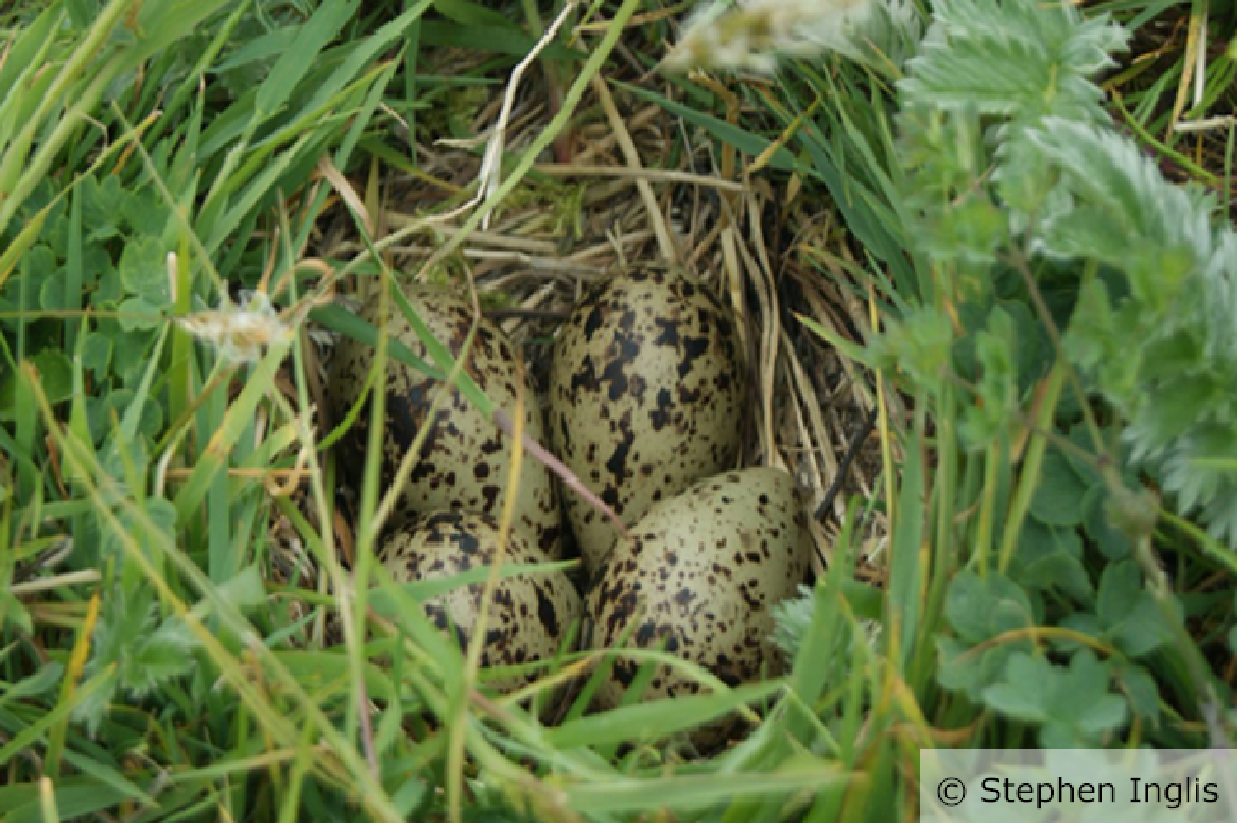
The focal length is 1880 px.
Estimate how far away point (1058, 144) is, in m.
0.198
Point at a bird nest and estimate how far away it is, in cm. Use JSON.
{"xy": [630, 223], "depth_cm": 30.5}
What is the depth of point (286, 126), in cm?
25.6
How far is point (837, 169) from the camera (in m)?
0.256
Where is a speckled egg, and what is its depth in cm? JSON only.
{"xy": [642, 398], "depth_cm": 27.0}
